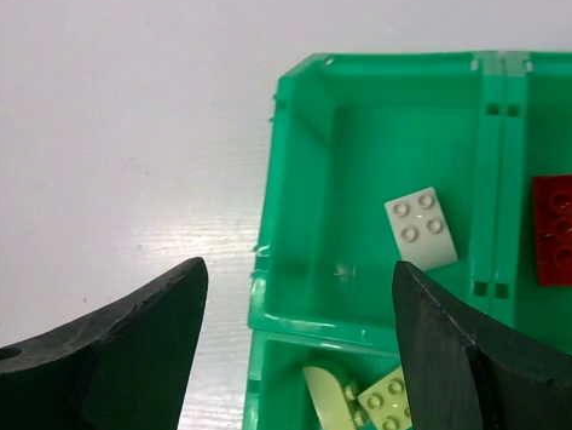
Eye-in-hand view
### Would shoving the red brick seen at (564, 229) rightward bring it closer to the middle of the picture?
no

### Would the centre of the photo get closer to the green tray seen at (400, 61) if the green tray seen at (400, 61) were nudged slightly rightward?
no

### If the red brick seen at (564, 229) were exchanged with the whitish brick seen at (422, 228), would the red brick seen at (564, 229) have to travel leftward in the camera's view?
yes

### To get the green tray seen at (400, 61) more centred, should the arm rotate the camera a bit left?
no

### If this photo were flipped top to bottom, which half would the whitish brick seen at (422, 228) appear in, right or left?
right

